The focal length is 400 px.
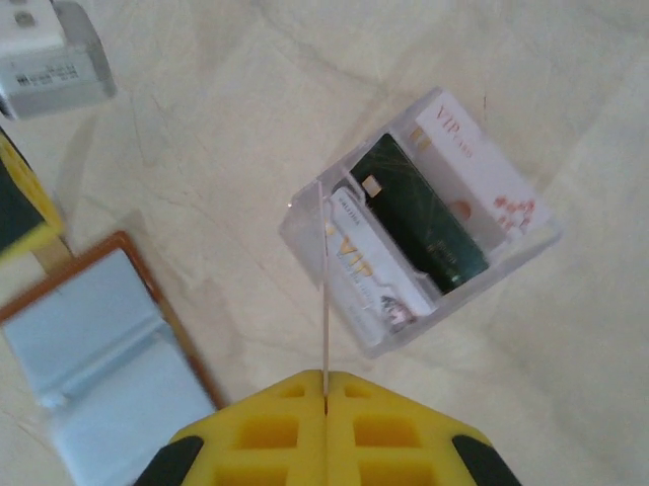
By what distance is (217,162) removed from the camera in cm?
28.2

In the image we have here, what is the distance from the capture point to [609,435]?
23.9 cm

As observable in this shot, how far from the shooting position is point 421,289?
8.39 inches

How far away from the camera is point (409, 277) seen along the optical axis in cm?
21.4

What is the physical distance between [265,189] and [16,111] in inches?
5.88

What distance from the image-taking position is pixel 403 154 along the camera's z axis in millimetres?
219

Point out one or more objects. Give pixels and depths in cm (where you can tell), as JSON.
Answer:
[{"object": "clear box", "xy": [430, 228]}, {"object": "credit card", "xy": [377, 263], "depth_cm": 22.5}, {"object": "clear card tray", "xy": [350, 167]}]

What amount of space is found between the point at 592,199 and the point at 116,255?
32.1 centimetres

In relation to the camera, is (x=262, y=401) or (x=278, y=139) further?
(x=278, y=139)

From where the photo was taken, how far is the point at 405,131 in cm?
22.3

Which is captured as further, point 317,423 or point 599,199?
point 599,199

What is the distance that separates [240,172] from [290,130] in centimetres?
4.7

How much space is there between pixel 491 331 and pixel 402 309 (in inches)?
2.87

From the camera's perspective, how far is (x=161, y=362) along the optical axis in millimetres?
249

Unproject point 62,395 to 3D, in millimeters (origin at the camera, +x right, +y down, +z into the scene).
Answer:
(-163, 96, 249)

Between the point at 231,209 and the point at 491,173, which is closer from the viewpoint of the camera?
the point at 491,173

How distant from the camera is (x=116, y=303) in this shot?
0.849 ft

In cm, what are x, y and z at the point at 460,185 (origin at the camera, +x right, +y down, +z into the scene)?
(7.6, -3.2, 21.5)
